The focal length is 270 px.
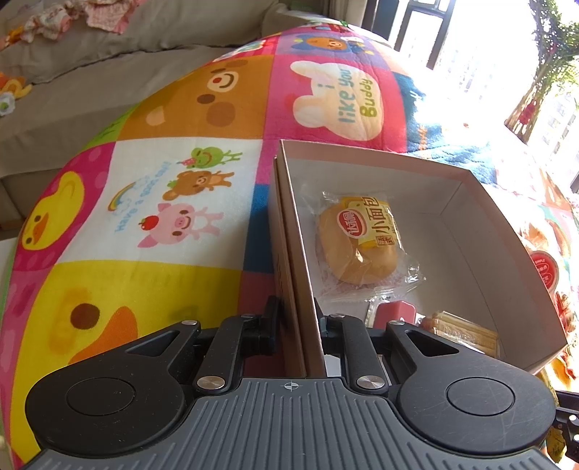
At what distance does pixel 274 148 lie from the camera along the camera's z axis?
303 millimetres

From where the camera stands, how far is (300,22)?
64.0 cm

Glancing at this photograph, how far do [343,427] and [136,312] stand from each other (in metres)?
0.16

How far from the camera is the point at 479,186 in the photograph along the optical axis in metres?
0.20

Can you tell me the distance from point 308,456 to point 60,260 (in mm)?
272

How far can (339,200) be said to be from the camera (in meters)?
0.20

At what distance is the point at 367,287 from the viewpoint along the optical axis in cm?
18.4

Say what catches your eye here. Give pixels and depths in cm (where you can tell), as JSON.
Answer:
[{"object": "wrapped bun", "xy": [356, 240], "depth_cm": 17.8}, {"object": "grey sofa", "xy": [91, 62], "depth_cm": 75.5}, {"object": "plant", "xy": [543, 72]}, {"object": "pale cardboard box", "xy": [470, 203], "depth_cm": 21.2}, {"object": "biscuit pack", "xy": [467, 334], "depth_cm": 15.5}]

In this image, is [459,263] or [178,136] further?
[178,136]

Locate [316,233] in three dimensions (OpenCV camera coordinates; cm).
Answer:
(1.9, -0.4, 19.7)

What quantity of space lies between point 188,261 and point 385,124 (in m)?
0.31

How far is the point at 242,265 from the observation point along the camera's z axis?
190 millimetres

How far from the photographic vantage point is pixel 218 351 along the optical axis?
72 millimetres

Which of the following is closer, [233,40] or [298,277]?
[298,277]

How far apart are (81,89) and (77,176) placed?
0.65 m

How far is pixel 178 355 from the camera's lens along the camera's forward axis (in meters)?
0.07

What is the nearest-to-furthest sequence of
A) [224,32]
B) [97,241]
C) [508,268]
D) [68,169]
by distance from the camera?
[508,268] < [97,241] < [68,169] < [224,32]

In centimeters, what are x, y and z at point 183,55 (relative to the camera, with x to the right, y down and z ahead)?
(-40.5, -69.4, 79.3)
